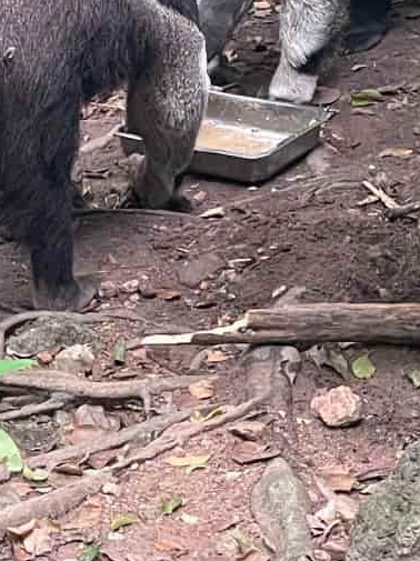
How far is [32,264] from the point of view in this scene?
4992 mm

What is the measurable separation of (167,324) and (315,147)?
1.59 metres

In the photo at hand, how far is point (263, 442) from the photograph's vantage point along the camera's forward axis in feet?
13.1

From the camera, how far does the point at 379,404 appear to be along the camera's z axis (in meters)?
4.15

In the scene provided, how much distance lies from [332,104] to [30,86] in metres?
2.31

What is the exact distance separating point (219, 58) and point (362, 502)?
363 cm

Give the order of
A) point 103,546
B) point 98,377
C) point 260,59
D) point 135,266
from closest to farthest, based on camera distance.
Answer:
point 103,546 < point 98,377 < point 135,266 < point 260,59

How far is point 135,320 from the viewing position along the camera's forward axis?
4.95 m

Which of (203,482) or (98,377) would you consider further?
(98,377)

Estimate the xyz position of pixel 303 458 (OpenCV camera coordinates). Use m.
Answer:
(0.23, 0.44, 3.97)

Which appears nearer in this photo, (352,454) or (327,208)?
(352,454)

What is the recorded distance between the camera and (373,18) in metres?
7.23

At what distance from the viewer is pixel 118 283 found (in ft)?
17.3

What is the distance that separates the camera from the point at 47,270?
16.3ft

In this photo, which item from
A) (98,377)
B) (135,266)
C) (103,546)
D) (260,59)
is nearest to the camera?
(103,546)

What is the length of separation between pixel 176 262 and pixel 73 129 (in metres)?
0.76

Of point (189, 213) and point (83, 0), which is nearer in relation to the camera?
point (83, 0)

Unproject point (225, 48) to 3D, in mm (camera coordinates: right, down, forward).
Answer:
(67, -1030, 6922)

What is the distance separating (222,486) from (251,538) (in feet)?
0.79

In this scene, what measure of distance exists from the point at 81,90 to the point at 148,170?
2.79 feet

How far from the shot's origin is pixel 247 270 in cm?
514

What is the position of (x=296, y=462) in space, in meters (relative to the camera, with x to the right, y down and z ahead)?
(0.21, 0.45, 3.94)

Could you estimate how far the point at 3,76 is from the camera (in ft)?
15.1
